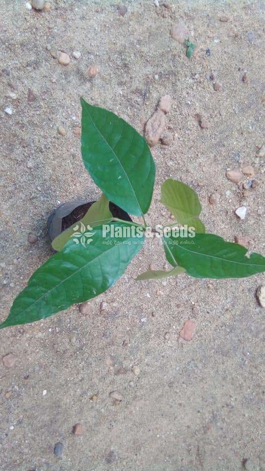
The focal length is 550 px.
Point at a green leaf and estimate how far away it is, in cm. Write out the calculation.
Position in the image: (117, 159)
Edges: (82, 98), (145, 212)
Apparent size = √((145 - 82)² + (212 - 98)²) = 130 px
Real size ≈ 13.0 cm
Distance from the camera = focal length · real size / apparent size = 550 · 13.0 / 130 = 55.0 cm
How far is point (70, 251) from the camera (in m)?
0.525
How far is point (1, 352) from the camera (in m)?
0.802
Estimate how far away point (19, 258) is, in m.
0.810
